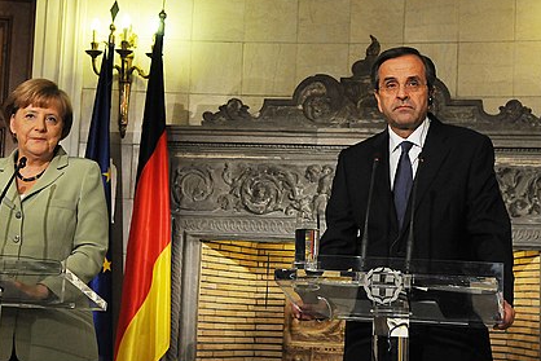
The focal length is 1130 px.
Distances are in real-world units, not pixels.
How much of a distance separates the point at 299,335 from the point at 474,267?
3399mm

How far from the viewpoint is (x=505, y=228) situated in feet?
10.4

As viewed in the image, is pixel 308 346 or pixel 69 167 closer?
pixel 69 167

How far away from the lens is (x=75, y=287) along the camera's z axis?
9.04ft

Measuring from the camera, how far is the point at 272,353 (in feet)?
19.6

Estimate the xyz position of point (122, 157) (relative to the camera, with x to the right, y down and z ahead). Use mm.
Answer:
(-780, -123, 5958)

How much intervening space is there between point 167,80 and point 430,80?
9.55 ft

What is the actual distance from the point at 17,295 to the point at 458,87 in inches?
138

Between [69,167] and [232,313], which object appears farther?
[232,313]

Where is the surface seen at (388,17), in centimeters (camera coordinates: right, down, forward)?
(62, -86, 592)

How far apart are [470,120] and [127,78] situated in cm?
178

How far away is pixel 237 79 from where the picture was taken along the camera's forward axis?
6020mm

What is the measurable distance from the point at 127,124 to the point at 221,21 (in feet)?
2.48

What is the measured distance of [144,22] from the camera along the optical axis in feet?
19.9

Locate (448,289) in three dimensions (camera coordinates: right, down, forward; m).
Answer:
(0.40, 0.24, 2.52)

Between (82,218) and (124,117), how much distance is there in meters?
2.49

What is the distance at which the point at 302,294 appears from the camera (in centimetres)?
266

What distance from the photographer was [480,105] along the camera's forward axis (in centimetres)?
556

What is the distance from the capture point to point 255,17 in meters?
6.06

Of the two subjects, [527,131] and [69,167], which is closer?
[69,167]

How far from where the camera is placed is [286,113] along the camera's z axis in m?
5.74
